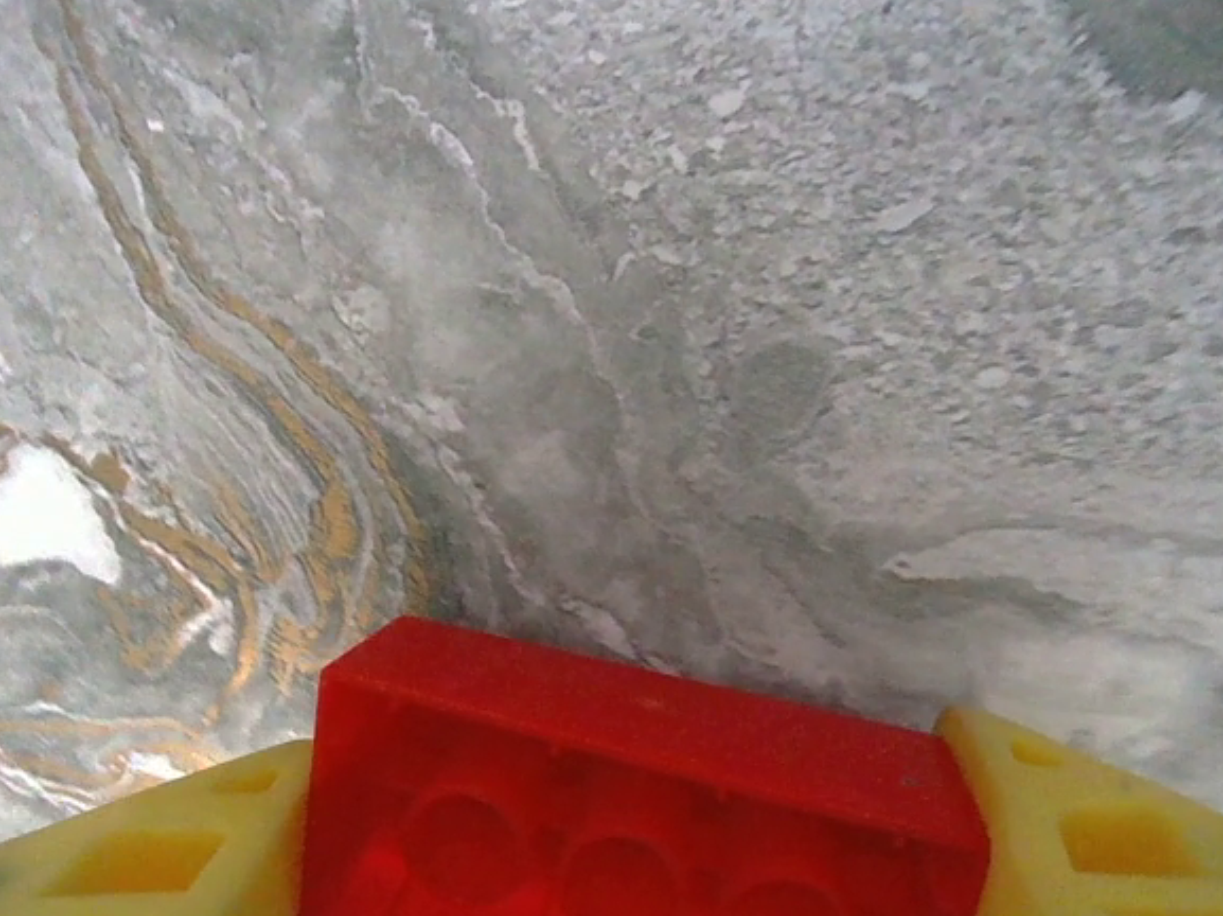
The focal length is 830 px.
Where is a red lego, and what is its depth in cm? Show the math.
Pixel: (528, 808)
Edge pixels: (310, 796), (969, 796)
Span in pixels = 969 − 310 = 659 px
Actual span ≈ 6.1 cm
Distance = focal length × actual span ÷ span in pixels = 830 × 6.1 ÷ 659 = 7.7 cm
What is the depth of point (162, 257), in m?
0.102
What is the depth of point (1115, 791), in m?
0.073
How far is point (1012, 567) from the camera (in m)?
0.094
